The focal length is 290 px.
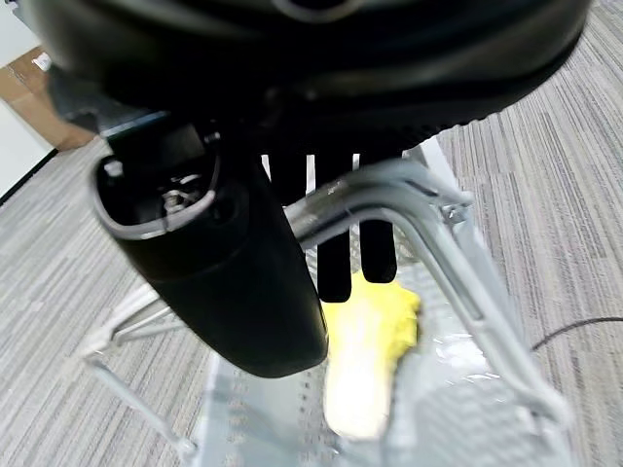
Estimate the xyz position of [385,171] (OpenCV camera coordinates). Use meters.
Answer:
(0.021, -0.020, 0.083)

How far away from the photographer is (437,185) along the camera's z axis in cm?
9.4

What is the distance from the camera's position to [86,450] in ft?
2.549

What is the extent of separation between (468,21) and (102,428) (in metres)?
1.106

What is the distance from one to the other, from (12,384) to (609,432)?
67.34 inches

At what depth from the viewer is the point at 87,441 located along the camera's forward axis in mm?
795

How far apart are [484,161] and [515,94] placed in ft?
3.176

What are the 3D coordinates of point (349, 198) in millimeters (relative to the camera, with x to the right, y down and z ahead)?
(11, -13, 84)

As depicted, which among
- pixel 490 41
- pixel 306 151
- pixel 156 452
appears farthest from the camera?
pixel 156 452

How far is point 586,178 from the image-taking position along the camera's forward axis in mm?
724

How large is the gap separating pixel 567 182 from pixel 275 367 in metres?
0.946

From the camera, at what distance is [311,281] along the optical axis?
76mm

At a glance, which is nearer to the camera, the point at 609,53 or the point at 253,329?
the point at 253,329

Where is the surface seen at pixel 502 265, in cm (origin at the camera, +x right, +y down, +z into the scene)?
(43.5, 5.0, 66.9)

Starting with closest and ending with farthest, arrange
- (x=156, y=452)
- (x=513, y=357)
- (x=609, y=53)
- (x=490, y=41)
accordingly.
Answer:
(x=490, y=41)
(x=513, y=357)
(x=156, y=452)
(x=609, y=53)

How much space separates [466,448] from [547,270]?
52.1cm

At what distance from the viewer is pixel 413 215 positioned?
8.9cm

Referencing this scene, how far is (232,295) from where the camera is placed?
0.060 meters

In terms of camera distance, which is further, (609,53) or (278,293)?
(609,53)

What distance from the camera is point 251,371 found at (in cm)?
7.9

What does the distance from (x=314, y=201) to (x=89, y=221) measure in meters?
2.053

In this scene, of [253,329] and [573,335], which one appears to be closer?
[253,329]

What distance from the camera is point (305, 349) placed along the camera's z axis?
3.11 inches
